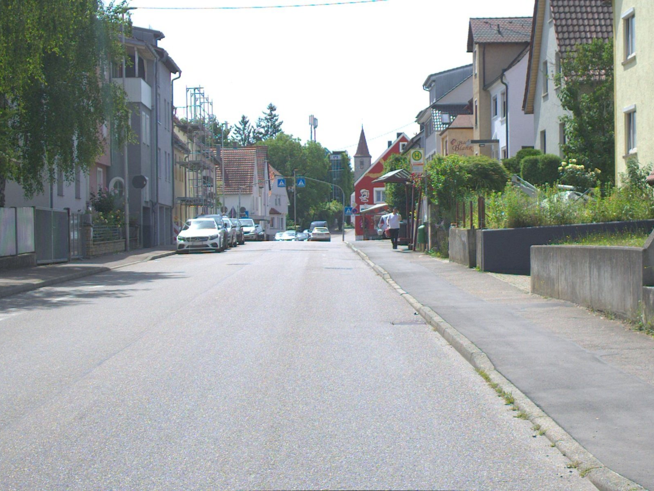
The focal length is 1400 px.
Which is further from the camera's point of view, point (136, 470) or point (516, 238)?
point (516, 238)

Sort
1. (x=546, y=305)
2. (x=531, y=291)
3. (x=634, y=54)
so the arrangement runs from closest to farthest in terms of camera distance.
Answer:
(x=546, y=305) < (x=531, y=291) < (x=634, y=54)

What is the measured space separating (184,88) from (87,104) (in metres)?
38.9

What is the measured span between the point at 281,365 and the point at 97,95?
26.2m

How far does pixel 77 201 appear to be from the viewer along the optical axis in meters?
52.2

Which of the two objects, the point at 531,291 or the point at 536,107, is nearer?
the point at 531,291

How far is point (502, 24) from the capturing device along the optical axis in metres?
72.1

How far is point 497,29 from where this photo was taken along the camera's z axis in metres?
71.9

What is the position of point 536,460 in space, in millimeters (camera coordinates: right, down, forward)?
(1278, 1306, 8546)

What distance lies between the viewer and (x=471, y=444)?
908 centimetres

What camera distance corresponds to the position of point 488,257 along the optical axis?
112ft

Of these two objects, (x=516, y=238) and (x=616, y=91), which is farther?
(x=616, y=91)

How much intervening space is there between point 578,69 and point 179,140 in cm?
3174

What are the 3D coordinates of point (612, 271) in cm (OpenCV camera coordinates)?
(379, 35, 1855)

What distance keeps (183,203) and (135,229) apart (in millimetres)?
19340

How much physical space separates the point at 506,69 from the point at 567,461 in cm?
6446

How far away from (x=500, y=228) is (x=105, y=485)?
972 inches

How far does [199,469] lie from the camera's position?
27.1 feet

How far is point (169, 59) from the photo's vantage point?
6866cm

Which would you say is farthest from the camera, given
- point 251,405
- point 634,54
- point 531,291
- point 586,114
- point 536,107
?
point 536,107

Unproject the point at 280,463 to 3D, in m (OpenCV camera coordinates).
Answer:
(-0.28, 1.31, 8.49)

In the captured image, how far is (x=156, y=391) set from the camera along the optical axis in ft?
38.1

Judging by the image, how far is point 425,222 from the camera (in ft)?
173
